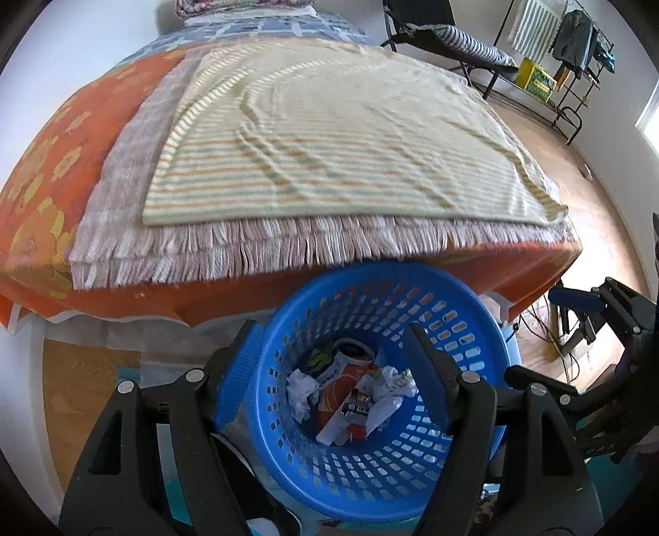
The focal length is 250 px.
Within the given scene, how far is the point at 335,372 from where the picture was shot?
0.38 meters

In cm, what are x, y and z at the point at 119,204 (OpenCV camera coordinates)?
(-18.4, -4.9, 16.0)

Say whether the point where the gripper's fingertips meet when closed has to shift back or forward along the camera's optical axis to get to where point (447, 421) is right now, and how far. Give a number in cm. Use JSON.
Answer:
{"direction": "back", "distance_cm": 7.0}

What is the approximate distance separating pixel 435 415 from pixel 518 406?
3.1cm

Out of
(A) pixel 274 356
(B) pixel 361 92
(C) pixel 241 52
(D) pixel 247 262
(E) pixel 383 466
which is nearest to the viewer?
(D) pixel 247 262

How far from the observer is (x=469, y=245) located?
198mm

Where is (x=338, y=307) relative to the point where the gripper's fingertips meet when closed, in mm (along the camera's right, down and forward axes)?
(10, 20, 162)

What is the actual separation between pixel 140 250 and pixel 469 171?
32.4 centimetres

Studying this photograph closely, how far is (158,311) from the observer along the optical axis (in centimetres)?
23.7

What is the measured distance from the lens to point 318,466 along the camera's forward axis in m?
0.21

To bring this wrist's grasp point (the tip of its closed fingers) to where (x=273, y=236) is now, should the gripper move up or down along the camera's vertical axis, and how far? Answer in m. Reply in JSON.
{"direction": "up", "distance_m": 0.051}

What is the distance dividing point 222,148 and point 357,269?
162 millimetres

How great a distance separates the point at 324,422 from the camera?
1.135ft

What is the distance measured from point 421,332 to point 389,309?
0.22 metres

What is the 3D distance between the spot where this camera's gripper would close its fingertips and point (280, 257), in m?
0.06

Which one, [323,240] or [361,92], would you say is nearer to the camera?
[323,240]

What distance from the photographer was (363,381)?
14.89 inches

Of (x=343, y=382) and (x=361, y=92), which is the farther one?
(x=343, y=382)

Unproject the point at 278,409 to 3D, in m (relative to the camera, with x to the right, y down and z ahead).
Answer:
(-0.058, 0.165, 0.244)

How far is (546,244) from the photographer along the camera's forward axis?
0.23 meters

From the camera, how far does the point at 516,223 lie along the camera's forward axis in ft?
0.75

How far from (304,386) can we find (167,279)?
0.883 ft

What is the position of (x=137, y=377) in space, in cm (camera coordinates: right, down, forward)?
(-36.6, 22.1, 33.9)

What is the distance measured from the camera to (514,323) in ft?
1.65

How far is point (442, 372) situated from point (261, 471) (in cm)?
42.5

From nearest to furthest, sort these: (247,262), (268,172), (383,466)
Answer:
(247,262) < (268,172) < (383,466)
